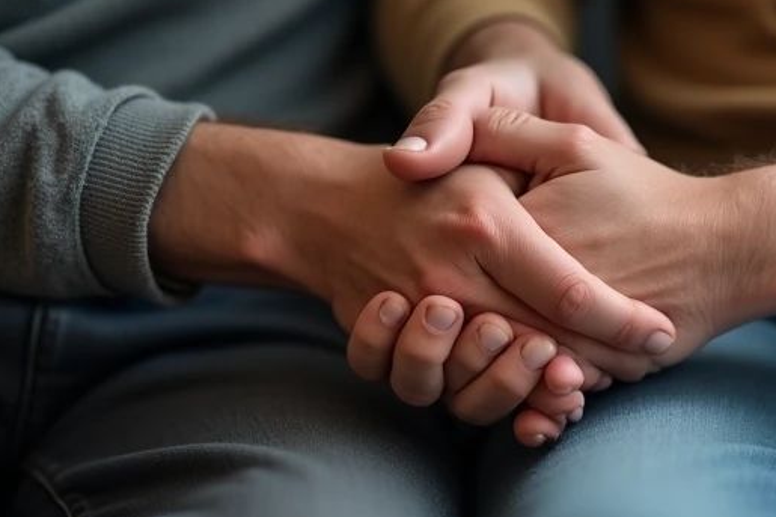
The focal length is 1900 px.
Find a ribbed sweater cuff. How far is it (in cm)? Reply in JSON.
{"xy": [131, 190], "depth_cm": 80.1}
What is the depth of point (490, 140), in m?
0.81
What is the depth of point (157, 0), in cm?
89.2
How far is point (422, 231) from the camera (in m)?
0.79
